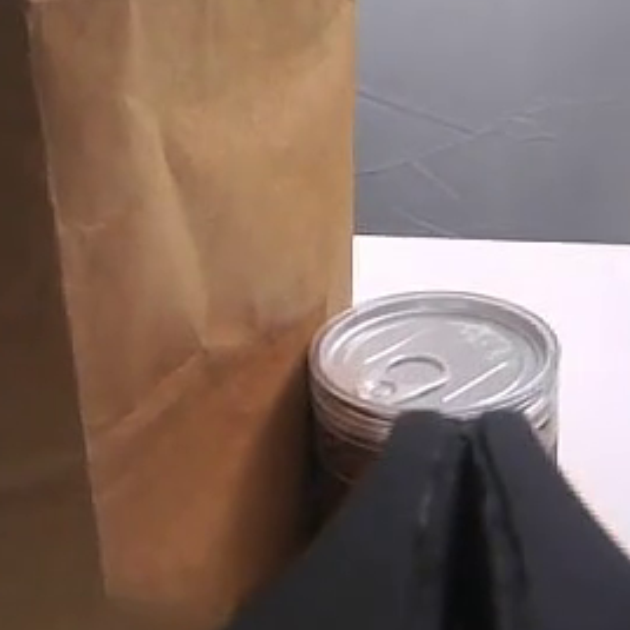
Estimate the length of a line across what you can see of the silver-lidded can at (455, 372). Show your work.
Physical span ≈ 7.2 cm
Opposite edges: (311, 391), (558, 360)
Apparent span = √((558 - 311)² + (391 - 360)²) = 249 px
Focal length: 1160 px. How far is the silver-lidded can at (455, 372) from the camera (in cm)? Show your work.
Distance = focal length · physical span / apparent span = 1160 · 7.2 / 249 = 33.5 cm
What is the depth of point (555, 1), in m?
1.01
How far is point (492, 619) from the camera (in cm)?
8.4
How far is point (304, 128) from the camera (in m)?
0.34
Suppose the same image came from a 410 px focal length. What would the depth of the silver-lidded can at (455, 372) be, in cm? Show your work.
Distance = focal length · physical span / apparent span = 410 · 7.2 / 249 = 11.9 cm
